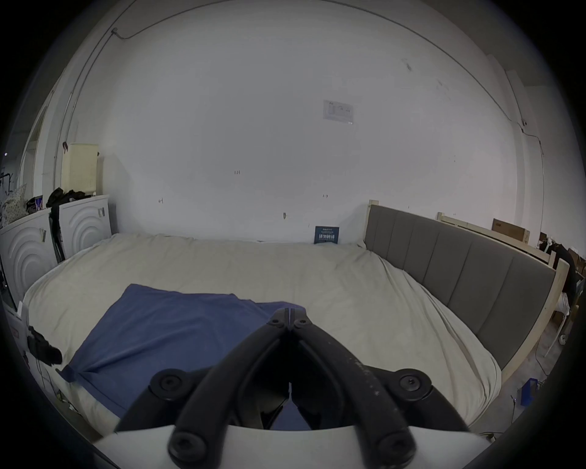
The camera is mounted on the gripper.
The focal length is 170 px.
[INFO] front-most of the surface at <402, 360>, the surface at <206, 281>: The surface at <402, 360>.
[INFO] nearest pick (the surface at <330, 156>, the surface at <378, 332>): The surface at <378, 332>.
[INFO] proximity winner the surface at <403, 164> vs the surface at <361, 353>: The surface at <361, 353>.
